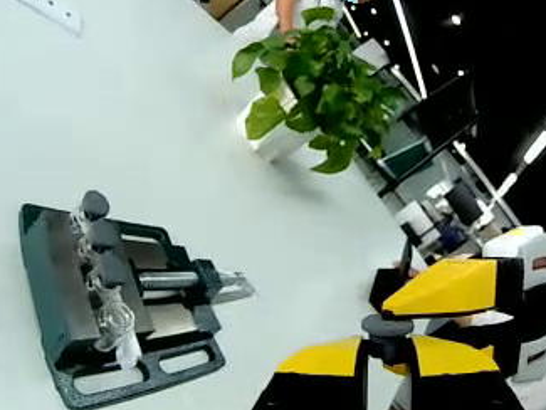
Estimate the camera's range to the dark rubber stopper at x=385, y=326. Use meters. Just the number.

0.110

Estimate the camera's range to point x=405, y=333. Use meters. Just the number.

0.108

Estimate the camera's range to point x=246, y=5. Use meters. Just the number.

3.586

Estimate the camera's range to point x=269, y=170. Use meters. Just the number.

0.696

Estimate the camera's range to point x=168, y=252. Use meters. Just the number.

0.288

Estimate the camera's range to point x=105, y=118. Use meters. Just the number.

0.351

